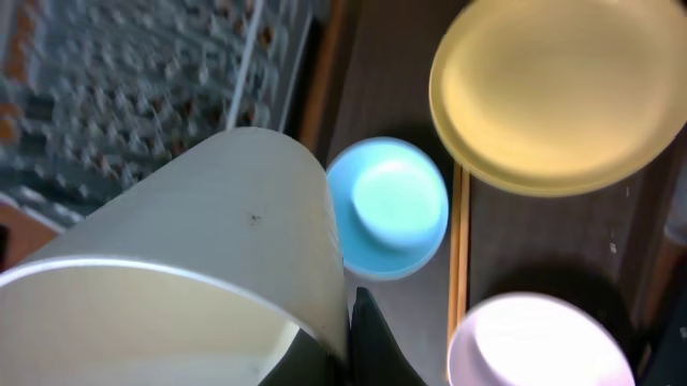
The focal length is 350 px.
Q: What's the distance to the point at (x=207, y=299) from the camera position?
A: about 4.8 in
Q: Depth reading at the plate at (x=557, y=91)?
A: about 11.4 in
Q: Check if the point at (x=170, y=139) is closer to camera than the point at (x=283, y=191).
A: no
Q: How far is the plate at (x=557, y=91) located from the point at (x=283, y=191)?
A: about 11.4 in
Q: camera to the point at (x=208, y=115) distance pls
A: about 17.3 in
